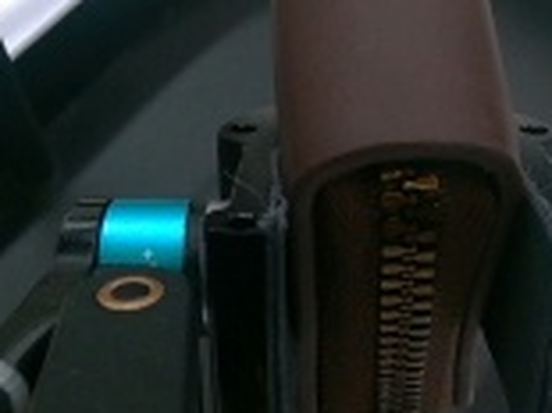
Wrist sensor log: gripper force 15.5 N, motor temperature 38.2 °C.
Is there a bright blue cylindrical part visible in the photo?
Yes, there is.
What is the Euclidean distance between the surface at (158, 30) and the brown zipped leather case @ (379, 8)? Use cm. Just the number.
17.1
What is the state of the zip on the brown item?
The zip appears to be closed, with its teeth meshed together.
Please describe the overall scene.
A brown item with a brass-coloured zip stands upright among the black parts of what appears to be a gripper. To the left are a shiny blue cylindrical part and a copper-coloured ring on a dark surface. The background is dark and blurry, with a pale area in the upper left corner.
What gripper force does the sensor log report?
The reported gripper force is 15.5 N.
